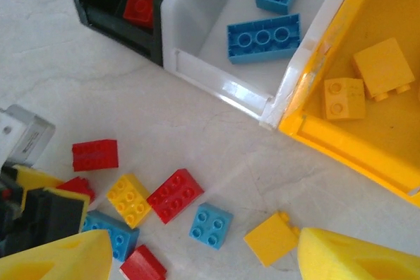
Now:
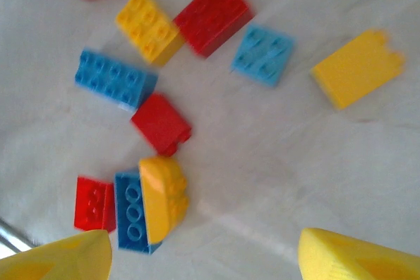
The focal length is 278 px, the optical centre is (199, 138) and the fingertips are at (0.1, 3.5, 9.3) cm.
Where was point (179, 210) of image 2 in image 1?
out of view
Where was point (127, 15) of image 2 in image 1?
[115, 194]
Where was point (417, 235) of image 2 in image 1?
out of view
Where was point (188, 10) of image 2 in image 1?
[156, 194]
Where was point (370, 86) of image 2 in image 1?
[282, 252]
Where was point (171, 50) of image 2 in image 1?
[147, 216]
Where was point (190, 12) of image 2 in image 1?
[158, 195]
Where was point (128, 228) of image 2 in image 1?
out of view
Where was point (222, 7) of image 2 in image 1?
[180, 194]
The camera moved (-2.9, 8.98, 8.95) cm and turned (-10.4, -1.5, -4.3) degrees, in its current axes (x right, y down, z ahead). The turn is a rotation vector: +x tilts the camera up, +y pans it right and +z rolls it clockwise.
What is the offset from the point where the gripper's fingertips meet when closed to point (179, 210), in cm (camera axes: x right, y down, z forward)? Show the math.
Match in image 1: out of view, so can't triangulate
Depth ~ 21.1 cm
Right of the camera = (x - centre x) * depth / focal length = (179 - 199) * 21.1 / 278 = -1.5 cm
Down from the camera = (y - centre y) * depth / focal length = (210 - 138) * 21.1 / 278 = 5.5 cm
Offset = (right, down, depth) - fingertips = (-1.5, 5.5, 21.1) - (0.1, 3.5, 9.3) = (-1.6, 2.0, 11.8) cm
Between the fingers? no
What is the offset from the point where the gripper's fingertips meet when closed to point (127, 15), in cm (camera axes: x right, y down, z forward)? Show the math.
Match in image 1: (115, 194)
Lens distortion: small
With the camera's turn undone = (115, 194) rotated by (10.4, 1.5, 4.3) degrees = (122, 137)
Parallax in y = 137 - 15 = 122 px
Pixels from centre = 137 - 138 = -1 px
Depth = (focal length * move down - pixels from centre * move ahead) / parallax = (278 * 8.98 - (-1) * 8.95) / 122 = (2496.44 - (-8.95)) / 122 = 2505.39 / 122 = 20.5 cm
Right of the camera = (x - centre x) * depth / focal length = (127 - 199) * 20.5 / 278 = -5.3 cm
Down from the camera = (y - centre y) * depth / focal length = (15 - 138) * 20.5 / 278 = -9.1 cm
Offset = (right, down, depth) - fingertips = (-5.3, -9.1, 20.5) - (0.1, 3.5, 9.3) = (-5.4, -12.6, 11.2) cm
Between the fingers? no
